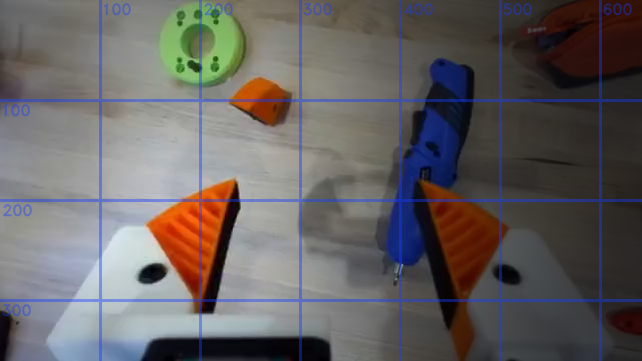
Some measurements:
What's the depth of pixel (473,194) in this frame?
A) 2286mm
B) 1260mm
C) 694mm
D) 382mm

D) 382mm

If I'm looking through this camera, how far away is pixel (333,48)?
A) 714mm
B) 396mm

B) 396mm

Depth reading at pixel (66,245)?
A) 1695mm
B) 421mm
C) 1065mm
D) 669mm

B) 421mm

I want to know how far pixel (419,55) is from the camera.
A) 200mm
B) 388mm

B) 388mm

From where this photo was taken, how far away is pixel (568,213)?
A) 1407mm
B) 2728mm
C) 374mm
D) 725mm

C) 374mm

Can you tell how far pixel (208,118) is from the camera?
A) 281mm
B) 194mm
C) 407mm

C) 407mm

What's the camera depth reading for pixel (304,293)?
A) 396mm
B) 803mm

A) 396mm

